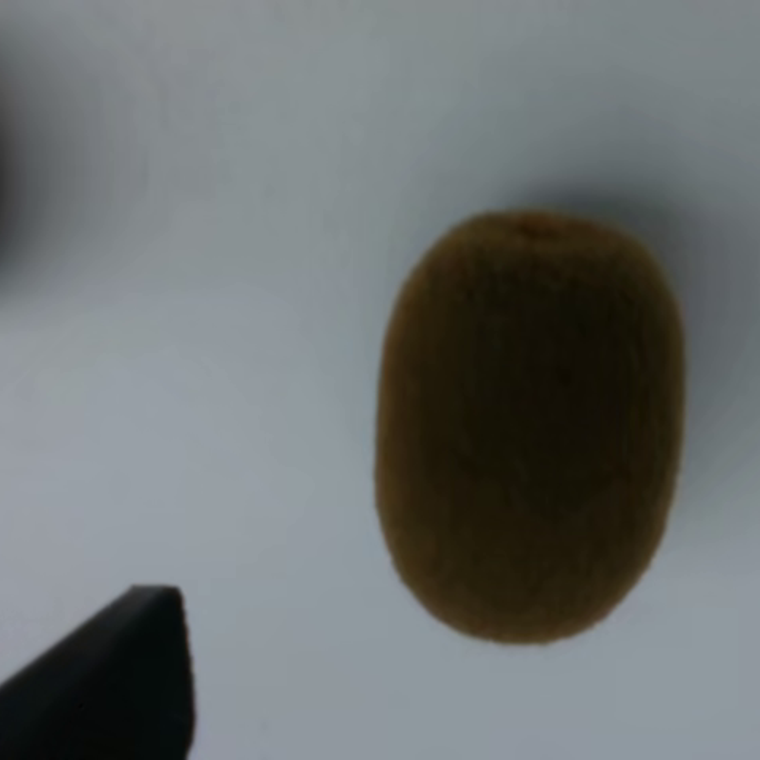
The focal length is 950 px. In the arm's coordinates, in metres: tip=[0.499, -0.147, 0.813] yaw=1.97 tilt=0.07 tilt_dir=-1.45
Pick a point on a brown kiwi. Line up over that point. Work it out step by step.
Brown kiwi: at (529, 418)
Spot straight below the gripper: (533, 493)
Gap right in the image ≈ -0.001 m
Gap up in the image ≈ 0.012 m
Image right, in the arm's axes = (cos(yaw), sin(yaw)) = (cos(1.97), sin(1.97)) = (-0.389, 0.921)
Image up, in the arm's axes = (-sin(yaw), cos(yaw)) = (-0.921, -0.389)
Move = gap right · image right + gap up · image up = -0.001 · (-0.389, 0.921) + 0.012 · (-0.921, -0.389) = (-0.011, -0.006) m
New position = tip + move = (0.499, -0.147) + (-0.011, -0.006) = (0.488, -0.153) m
Distance to move = √((-0.011)² + (-0.006)²) = 0.013 m
Lined up to begin with (within 0.02 m)? 0.013 < 0.02, so yes
